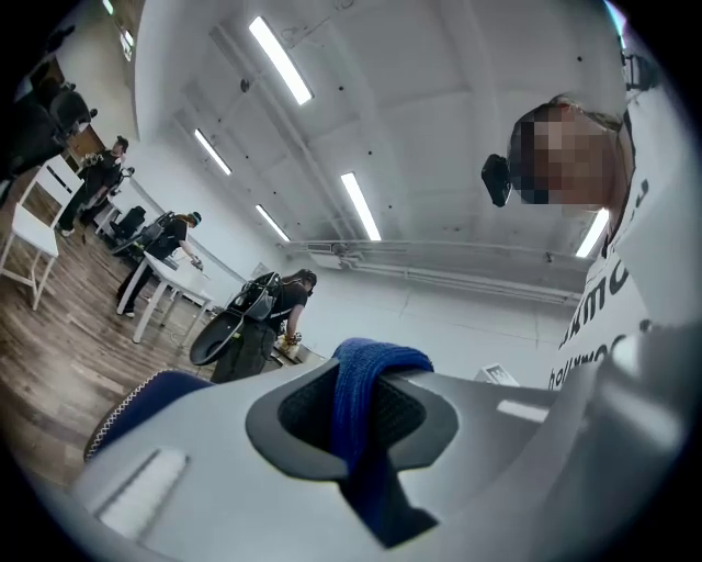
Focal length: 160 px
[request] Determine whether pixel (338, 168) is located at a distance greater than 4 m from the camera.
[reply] No.
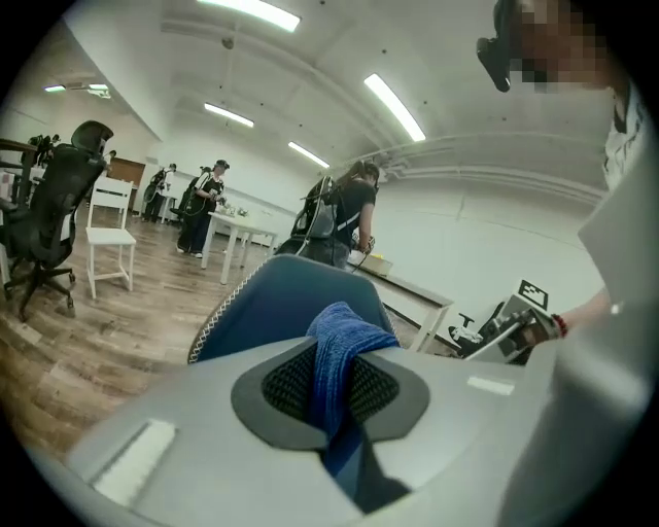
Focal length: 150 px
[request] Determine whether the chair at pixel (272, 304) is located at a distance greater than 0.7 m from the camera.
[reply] No.
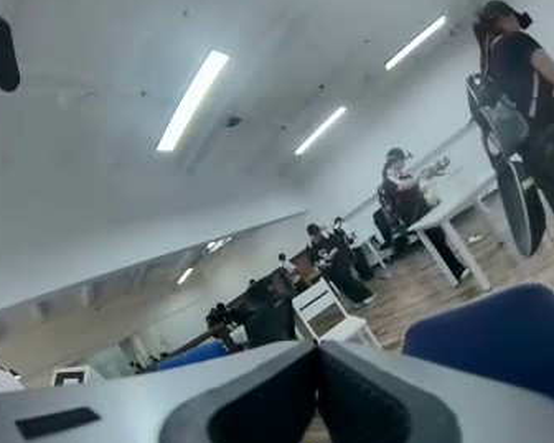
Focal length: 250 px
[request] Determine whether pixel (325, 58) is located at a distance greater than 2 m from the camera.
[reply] Yes.
